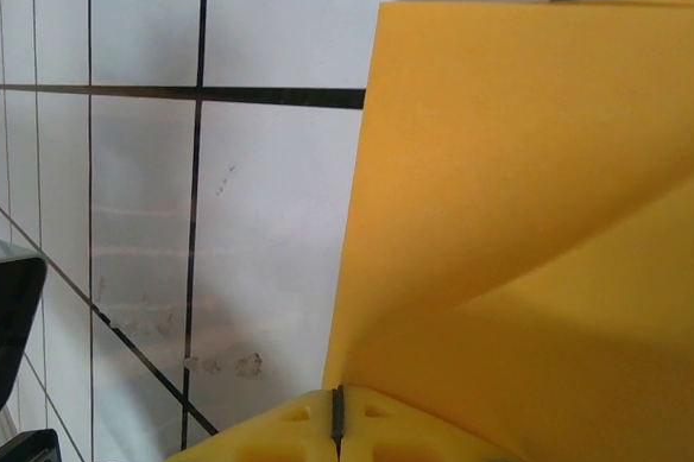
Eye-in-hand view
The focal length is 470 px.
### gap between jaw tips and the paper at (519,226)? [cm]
5.2

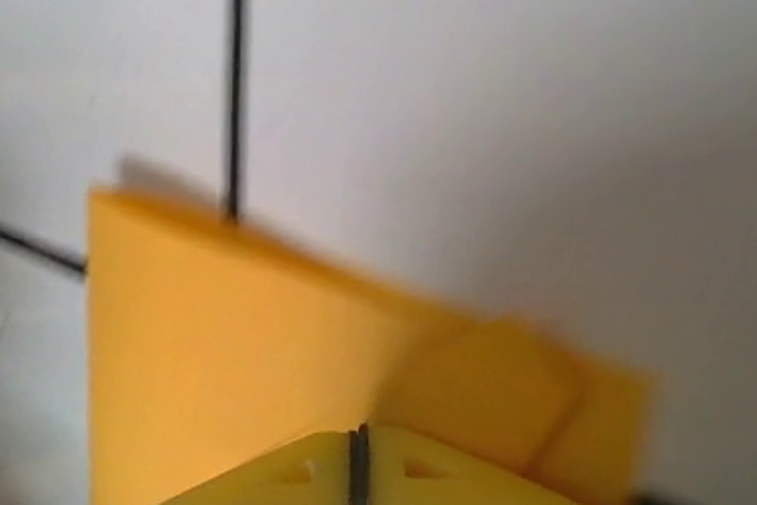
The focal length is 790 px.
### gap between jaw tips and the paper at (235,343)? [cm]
2.7

